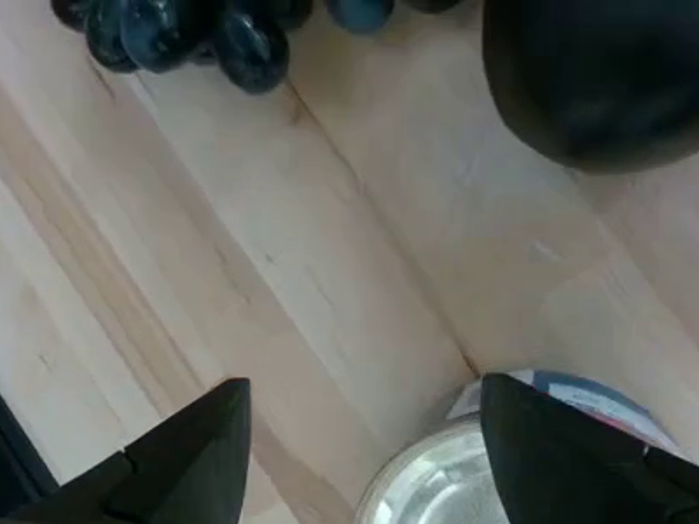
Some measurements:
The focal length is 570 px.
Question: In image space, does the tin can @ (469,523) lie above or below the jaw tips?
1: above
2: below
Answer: 2: below

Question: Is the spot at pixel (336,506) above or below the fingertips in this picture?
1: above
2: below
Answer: 2: below

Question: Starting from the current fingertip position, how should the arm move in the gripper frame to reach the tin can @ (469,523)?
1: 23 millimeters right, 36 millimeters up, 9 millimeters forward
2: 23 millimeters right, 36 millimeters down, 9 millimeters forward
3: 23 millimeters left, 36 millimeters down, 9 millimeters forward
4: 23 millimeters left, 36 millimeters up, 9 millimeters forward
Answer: 2: 23 millimeters right, 36 millimeters down, 9 millimeters forward

